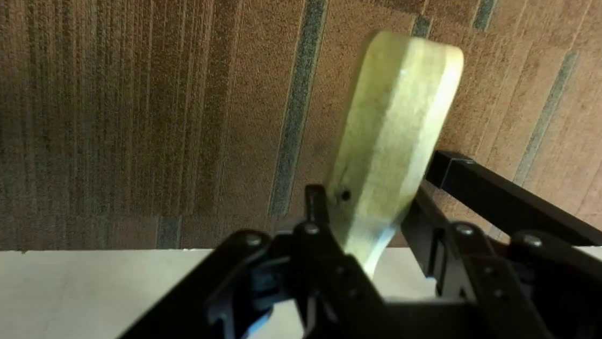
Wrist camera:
the spot at pixel column 523, row 299/the spot at pixel column 306, row 126 farther from lens ... the spot at pixel column 306, row 126
the spot at pixel column 63, row 87/the spot at pixel column 264, row 147 farther from lens ... the spot at pixel column 264, row 147
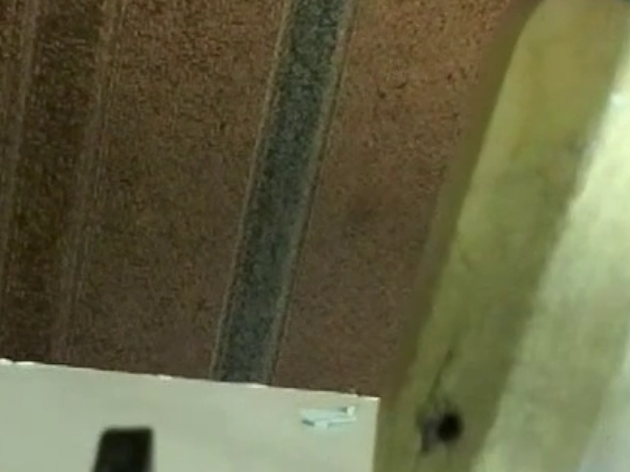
the spot at pixel column 432, row 393/the spot at pixel column 28, row 278 farther from lens ... the spot at pixel column 28, row 278
the spot at pixel column 187, row 469/the spot at pixel column 351, row 126 farther from lens ... the spot at pixel column 351, row 126
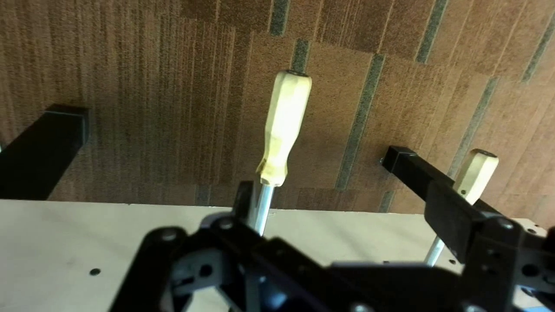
the spot at pixel column 265, row 43/the spot at pixel column 164, row 297 farther from lens ... the spot at pixel column 265, row 43
the spot at pixel column 399, row 209/the spot at pixel column 220, row 164 farther from lens ... the spot at pixel column 399, row 209
